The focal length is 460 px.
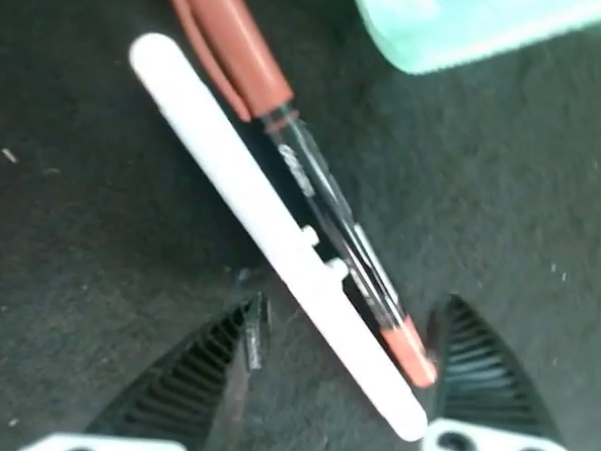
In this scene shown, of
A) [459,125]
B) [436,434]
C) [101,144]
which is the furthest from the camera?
[459,125]

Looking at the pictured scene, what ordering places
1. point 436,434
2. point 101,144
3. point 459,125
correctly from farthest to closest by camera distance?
point 459,125
point 101,144
point 436,434

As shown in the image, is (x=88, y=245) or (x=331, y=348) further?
(x=331, y=348)

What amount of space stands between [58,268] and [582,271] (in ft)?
0.618

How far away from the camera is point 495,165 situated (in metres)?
0.161

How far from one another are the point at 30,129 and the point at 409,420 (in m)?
0.143

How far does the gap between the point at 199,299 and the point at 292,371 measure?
0.134ft

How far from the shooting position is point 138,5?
0.118 metres

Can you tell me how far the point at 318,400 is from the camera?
15.6 cm

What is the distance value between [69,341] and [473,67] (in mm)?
150

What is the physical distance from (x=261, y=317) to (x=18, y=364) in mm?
67

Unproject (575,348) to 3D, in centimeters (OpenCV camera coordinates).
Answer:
(11.5, 5.1, 18.9)

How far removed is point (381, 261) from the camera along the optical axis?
15.4 centimetres

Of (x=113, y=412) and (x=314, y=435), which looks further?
(x=314, y=435)

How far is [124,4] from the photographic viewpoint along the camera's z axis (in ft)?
0.385

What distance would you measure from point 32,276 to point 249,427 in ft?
0.264

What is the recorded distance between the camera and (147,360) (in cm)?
13.6

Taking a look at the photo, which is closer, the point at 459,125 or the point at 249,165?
the point at 249,165

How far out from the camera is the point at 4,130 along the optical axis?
0.114 meters

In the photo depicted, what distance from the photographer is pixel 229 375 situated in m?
0.100

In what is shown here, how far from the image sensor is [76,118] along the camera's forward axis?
119mm

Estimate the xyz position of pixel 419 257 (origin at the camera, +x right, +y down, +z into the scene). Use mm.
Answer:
(41, 11, 158)

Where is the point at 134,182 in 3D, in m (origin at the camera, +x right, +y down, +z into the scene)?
(-0.045, -0.012, 0.126)
